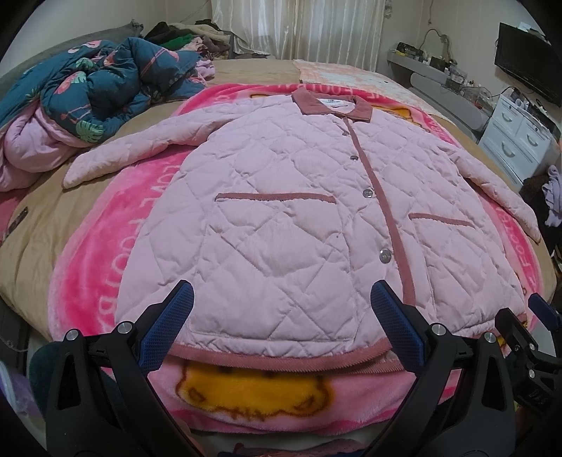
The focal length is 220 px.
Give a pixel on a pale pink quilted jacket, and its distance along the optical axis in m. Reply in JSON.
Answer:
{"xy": [281, 210], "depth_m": 0.235}

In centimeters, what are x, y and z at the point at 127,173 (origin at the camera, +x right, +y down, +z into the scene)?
(-31.5, -10.3, 35.5)

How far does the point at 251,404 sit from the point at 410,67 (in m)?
2.87

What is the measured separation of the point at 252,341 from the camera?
157 millimetres

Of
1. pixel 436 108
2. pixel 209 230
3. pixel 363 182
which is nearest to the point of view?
pixel 209 230

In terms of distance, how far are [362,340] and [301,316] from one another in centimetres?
5.9

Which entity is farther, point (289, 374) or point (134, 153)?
point (134, 153)

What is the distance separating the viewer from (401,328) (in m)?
0.07

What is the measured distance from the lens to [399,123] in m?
0.47

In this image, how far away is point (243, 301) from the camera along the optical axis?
17.1cm

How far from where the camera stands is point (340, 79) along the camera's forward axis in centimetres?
93.3

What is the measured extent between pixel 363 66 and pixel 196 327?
310.6 centimetres

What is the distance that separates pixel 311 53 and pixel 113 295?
2.91 m

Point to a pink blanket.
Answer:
[91, 266]

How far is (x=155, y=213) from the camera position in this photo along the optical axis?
0.770 feet

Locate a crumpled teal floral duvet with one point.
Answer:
[91,88]

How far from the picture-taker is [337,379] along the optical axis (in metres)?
0.16

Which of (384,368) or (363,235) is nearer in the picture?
(384,368)

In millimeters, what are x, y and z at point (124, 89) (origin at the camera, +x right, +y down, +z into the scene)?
(-552, -475, 504)

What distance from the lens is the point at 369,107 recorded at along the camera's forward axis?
50.7cm
